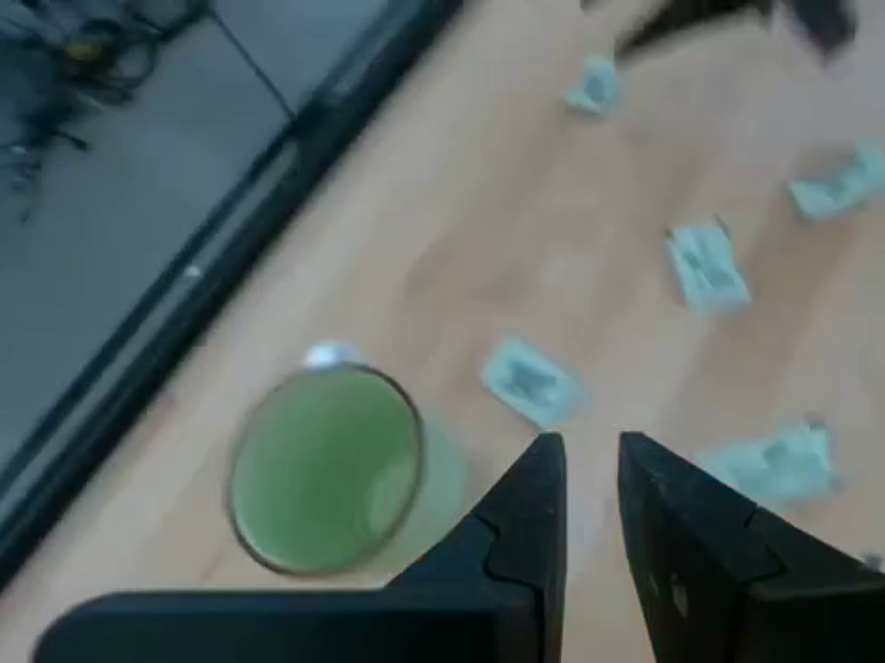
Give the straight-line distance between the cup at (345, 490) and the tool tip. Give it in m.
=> 0.240m
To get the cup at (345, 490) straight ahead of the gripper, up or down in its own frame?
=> down
